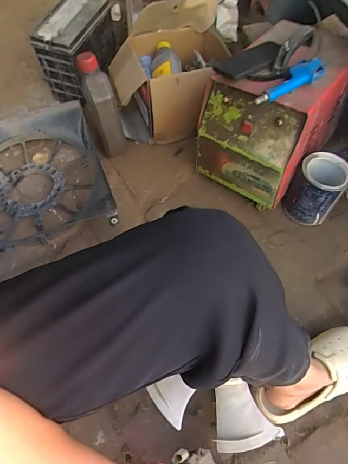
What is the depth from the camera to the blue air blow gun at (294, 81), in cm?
63.8
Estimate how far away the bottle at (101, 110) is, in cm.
84.5
